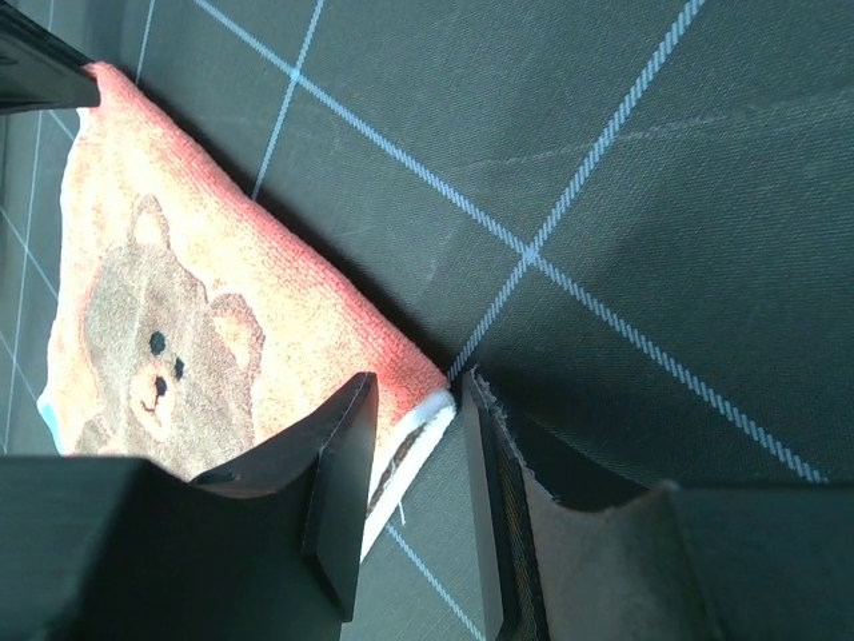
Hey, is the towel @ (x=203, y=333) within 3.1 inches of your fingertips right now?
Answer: nope
